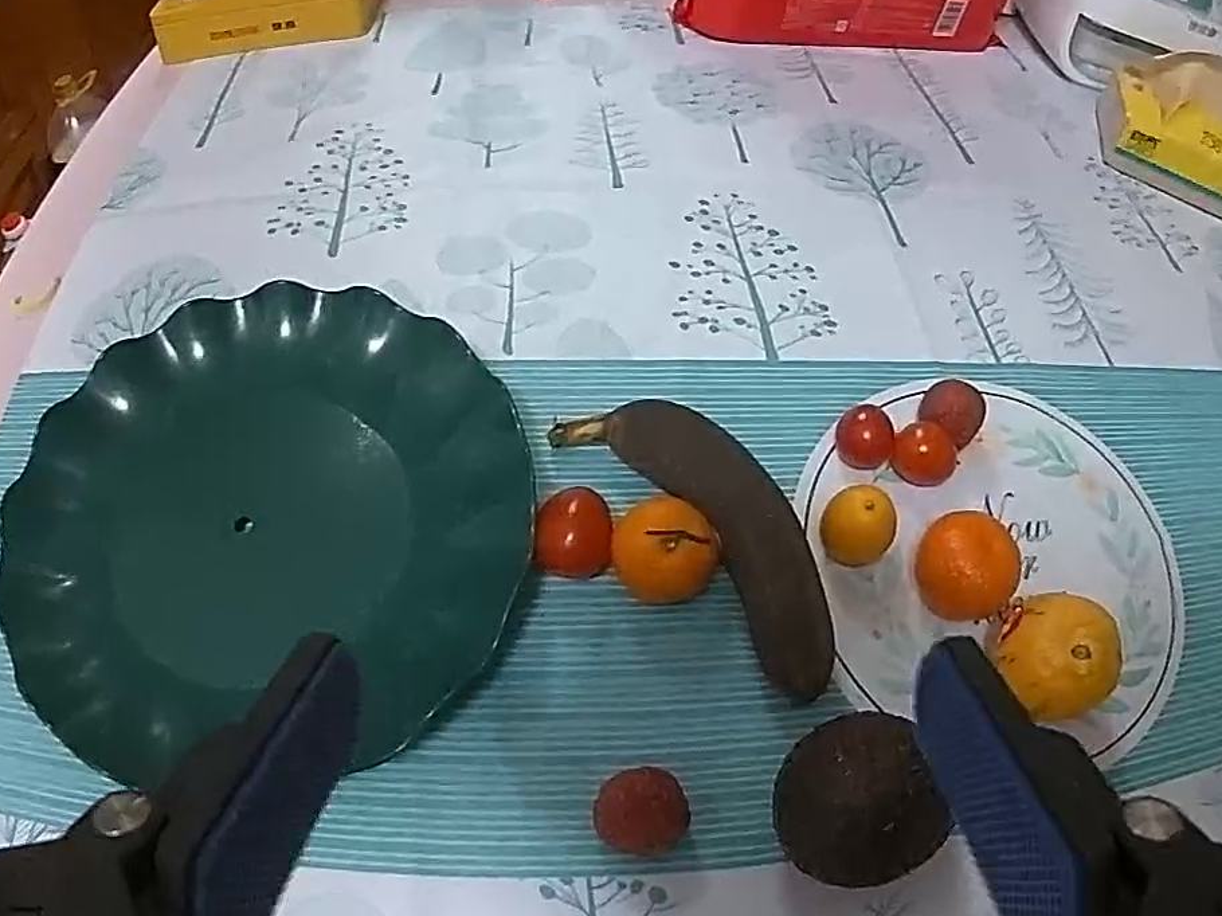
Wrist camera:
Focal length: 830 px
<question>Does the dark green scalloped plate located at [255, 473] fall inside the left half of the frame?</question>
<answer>yes</answer>
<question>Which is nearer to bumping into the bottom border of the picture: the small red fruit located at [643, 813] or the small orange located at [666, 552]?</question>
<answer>the small red fruit</answer>
